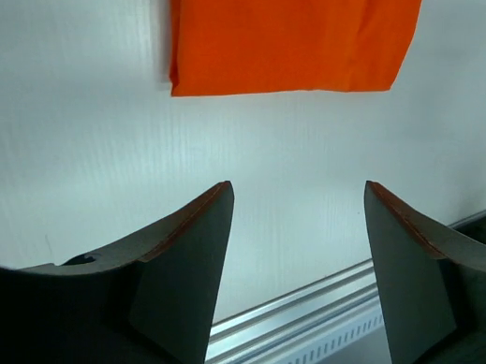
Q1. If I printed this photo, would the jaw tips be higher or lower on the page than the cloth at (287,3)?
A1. Lower

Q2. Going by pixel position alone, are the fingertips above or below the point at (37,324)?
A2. Above

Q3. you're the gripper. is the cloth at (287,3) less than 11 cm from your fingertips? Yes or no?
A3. No

